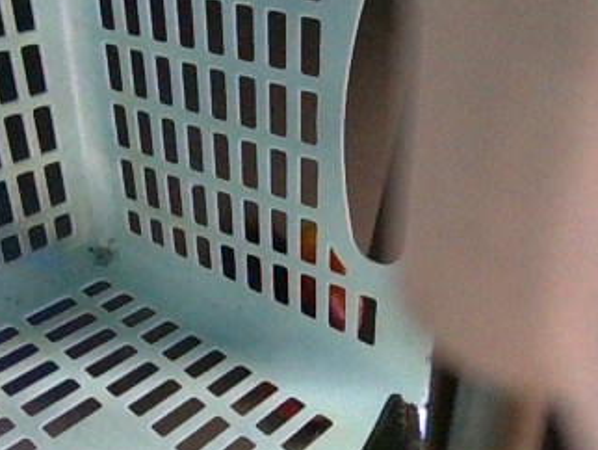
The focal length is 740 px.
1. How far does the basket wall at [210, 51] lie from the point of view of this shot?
297 millimetres
